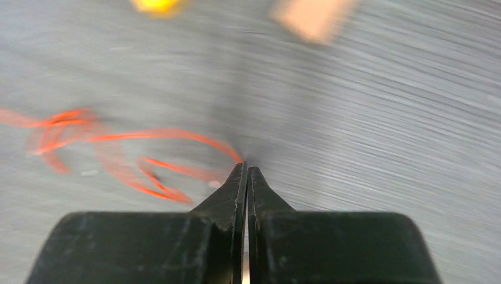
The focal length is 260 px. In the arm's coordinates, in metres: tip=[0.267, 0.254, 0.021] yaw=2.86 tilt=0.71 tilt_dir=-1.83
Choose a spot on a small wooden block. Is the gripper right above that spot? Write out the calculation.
Small wooden block: at (312, 18)
Spot straight below the gripper: (247, 167)
Offset right in the image ≈ 0.032 m
Offset up in the image ≈ 0.082 m
Image right, in the arm's axes = (cos(yaw), sin(yaw)) = (cos(2.86), sin(2.86)) = (-0.961, 0.278)
Image up, in the arm's axes = (-sin(yaw), cos(yaw)) = (-0.278, -0.961)
Move = offset right · image right + offset up · image up = 0.032 · (-0.961, 0.278) + 0.082 · (-0.278, -0.961) = (-0.054, -0.070) m
New position = tip + move = (0.267, 0.254) + (-0.054, -0.070) = (0.213, 0.184) m
Distance to move = √((-0.054)² + (-0.070)²) = 0.088 m
Lined up (within 0.02 m)? 0.088 ≥ 0.02, so no
